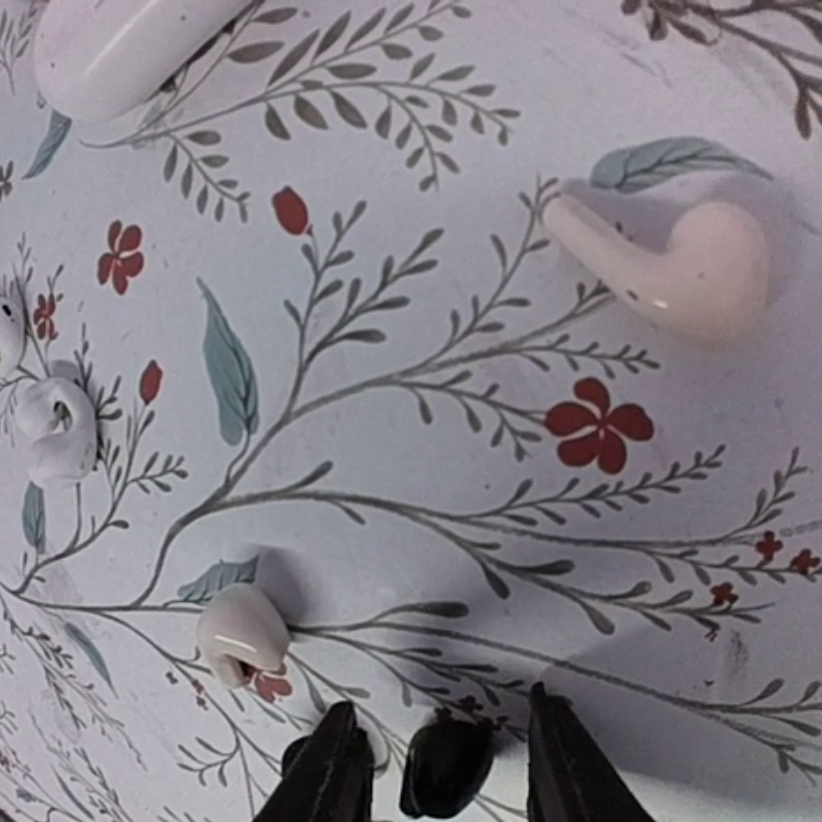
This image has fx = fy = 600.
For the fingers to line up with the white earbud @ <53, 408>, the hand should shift 4 in to the left.
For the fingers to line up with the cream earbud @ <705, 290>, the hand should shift 1 in to the right.
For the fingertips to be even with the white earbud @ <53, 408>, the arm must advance 2 in.
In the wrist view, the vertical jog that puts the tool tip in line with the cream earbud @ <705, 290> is 3 in up.
